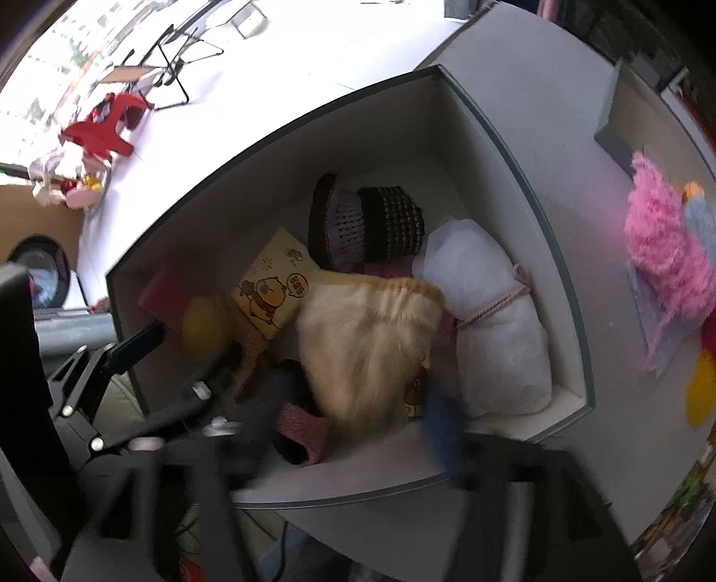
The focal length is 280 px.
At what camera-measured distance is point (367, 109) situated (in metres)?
0.125

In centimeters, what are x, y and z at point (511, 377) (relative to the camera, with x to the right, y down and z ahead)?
(8.2, 3.7, 12.1)

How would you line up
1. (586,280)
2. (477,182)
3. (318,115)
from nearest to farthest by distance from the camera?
(318,115), (477,182), (586,280)

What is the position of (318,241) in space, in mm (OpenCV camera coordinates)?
(-20, -39, 162)

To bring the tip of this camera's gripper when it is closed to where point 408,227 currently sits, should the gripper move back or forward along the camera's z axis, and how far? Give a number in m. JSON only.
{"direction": "forward", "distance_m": 0.027}

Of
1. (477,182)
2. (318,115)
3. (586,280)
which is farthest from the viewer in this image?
(586,280)

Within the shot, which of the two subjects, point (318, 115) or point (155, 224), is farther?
point (155, 224)

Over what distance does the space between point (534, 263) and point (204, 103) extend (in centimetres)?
147.6

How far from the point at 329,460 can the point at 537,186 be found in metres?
0.274

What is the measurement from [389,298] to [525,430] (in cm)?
10.2

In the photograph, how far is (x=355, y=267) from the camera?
7.34 inches

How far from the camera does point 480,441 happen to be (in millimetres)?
71

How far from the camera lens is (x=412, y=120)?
14.6 centimetres

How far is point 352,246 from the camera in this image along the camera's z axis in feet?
0.545

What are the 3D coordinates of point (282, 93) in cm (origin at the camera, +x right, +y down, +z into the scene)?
(-27.3, -83.1, 81.7)

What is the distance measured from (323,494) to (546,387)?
0.139 meters

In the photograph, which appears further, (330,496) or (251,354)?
(251,354)

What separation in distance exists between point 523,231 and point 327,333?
0.114 m

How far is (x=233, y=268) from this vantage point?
0.230 meters

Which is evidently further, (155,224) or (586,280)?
(586,280)

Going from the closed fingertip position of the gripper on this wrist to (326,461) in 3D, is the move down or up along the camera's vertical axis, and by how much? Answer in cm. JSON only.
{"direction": "down", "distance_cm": 7.4}

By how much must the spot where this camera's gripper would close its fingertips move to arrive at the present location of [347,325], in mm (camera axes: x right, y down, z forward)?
(-3, -27, 8)

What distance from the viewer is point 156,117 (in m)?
1.001

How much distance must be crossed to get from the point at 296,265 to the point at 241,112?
3.574 ft

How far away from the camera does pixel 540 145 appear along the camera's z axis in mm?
175

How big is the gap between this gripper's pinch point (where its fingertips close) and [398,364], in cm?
2.4

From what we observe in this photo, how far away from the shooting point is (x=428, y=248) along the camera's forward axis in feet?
0.497
